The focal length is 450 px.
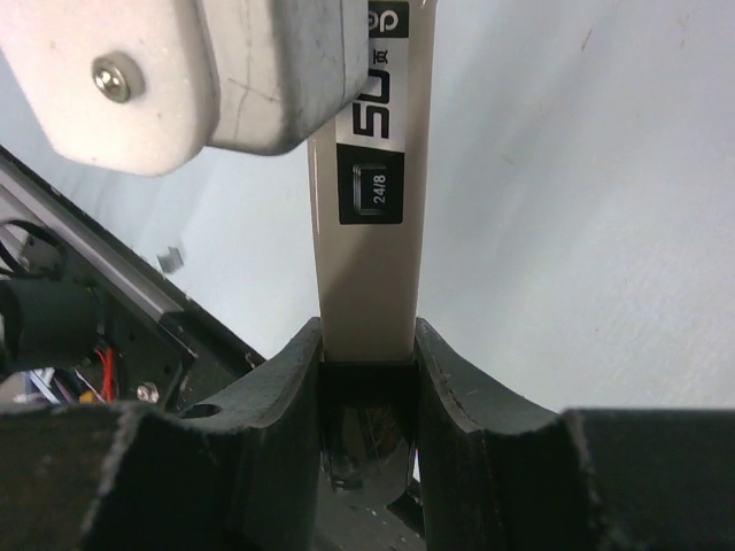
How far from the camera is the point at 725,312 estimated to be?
186 millimetres

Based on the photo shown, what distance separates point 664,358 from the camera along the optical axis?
0.195 m

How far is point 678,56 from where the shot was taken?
0.200m

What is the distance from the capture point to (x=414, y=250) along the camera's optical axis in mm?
118

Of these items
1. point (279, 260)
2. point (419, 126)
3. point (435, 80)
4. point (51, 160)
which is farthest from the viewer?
point (51, 160)

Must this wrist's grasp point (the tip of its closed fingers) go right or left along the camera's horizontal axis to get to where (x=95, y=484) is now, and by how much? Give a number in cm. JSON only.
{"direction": "left", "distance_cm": 1.9}

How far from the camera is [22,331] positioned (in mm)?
272

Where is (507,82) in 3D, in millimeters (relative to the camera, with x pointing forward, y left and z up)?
(232, -74, 98)

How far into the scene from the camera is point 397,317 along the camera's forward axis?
0.125m

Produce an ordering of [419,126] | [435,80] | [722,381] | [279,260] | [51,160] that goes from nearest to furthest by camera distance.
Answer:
[419,126] < [722,381] < [435,80] < [279,260] < [51,160]

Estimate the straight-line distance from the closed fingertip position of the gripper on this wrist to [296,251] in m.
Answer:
0.139

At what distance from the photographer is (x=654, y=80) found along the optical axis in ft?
0.668

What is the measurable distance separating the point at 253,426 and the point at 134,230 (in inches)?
12.82

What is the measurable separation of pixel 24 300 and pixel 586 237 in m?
0.327

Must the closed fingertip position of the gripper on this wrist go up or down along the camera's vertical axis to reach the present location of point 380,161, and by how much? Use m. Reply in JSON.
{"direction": "up", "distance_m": 0.043}

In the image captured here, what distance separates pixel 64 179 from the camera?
1.254ft

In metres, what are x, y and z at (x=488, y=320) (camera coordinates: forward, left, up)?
(0.228, -0.063, -0.026)

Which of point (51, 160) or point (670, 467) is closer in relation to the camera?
point (670, 467)

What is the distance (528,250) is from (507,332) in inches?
1.66

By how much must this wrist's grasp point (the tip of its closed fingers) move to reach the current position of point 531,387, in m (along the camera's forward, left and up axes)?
(0.069, -0.083, -0.041)

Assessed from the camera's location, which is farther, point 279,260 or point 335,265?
point 279,260

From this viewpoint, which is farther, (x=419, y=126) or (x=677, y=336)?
(x=677, y=336)

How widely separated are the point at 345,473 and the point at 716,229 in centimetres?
18.6

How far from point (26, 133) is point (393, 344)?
17.60 inches

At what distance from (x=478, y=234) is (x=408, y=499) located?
0.483 ft

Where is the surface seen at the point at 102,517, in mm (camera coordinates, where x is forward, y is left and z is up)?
(34, 20, -19)

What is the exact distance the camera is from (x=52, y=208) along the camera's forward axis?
1.267 feet
